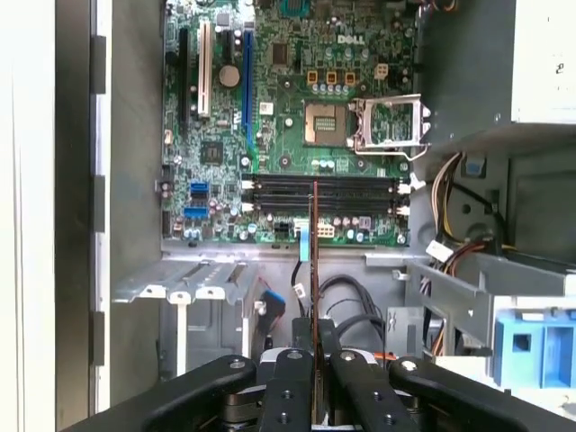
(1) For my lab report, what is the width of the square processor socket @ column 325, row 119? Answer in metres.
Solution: 0.040
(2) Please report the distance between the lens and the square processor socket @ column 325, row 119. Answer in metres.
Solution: 0.347
